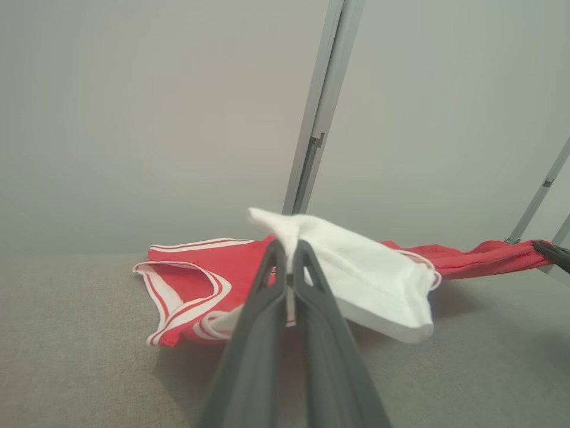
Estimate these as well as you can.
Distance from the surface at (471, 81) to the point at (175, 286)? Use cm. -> About 84.0 cm.
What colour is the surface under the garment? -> It is grey.
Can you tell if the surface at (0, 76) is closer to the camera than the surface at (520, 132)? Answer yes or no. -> Yes.
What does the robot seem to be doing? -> It seems to be handling a piece of clothing, perhaps to spread it out or fold it.
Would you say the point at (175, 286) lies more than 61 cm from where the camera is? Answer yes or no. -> No.
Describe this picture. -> A gripper at the bottom of the view holds part of a red and white garment with striped trim above a grey surface, while something dark holds the garment's far end at the right, with a pale wall and metal posts behind.
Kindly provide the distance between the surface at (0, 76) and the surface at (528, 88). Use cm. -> About 118.3 cm.
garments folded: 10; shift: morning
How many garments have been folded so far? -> 10 garments
